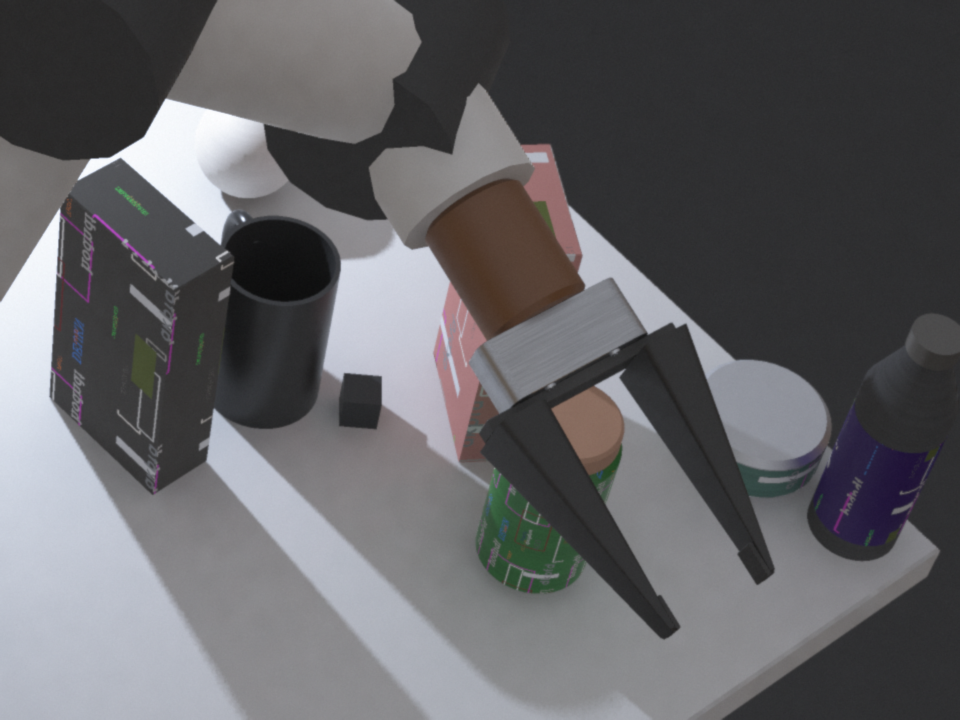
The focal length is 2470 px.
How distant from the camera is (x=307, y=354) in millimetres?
1399

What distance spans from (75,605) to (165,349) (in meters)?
0.152

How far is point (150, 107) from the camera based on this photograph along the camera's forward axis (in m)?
0.866

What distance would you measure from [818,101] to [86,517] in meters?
1.832

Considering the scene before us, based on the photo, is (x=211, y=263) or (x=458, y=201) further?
(x=211, y=263)

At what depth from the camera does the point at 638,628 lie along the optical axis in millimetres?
1387

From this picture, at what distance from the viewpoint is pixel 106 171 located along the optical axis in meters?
1.311

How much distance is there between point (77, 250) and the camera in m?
1.317

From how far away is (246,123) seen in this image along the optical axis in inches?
59.43

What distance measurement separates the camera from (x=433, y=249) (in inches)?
42.56

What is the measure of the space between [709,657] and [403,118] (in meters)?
0.454

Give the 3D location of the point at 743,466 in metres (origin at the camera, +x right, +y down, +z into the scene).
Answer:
(0.154, 0.062, 1.441)

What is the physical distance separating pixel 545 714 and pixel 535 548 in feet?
0.296

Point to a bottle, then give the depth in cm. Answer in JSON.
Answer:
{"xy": [888, 444], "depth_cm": 136.9}

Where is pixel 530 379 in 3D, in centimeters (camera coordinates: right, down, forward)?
(2.2, 0.8, 105.2)

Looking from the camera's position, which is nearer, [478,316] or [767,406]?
[478,316]

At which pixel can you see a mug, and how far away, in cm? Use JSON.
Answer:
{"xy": [275, 333], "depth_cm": 137.4}

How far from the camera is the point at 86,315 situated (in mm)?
1345

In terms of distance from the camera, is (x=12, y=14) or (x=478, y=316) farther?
(x=478, y=316)
